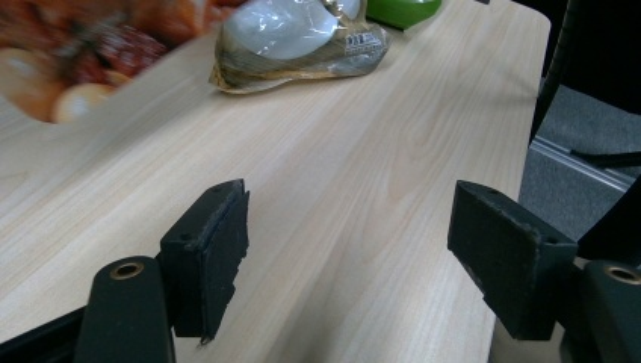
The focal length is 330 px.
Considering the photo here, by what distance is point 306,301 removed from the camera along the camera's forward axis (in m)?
0.150

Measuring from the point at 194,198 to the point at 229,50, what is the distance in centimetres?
10.1

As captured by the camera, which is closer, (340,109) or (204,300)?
(204,300)

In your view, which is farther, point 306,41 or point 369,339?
point 306,41

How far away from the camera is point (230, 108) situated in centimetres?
21.5

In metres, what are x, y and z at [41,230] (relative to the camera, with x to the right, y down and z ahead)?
(-0.129, 0.023, 0.151)

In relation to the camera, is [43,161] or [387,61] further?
[387,61]

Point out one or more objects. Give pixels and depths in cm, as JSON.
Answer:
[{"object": "packet", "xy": [303, 38], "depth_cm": 22.3}]

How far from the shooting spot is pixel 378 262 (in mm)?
166

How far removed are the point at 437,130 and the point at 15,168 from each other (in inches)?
9.79

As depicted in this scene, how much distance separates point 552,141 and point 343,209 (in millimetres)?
1359

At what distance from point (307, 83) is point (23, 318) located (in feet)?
0.655

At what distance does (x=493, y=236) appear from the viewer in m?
0.082

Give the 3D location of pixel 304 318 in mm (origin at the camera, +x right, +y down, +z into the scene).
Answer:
(-7, 61, 146)

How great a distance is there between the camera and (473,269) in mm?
91

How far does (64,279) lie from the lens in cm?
14.0

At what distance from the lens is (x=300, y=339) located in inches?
5.53

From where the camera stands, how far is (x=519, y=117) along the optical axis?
0.832 feet
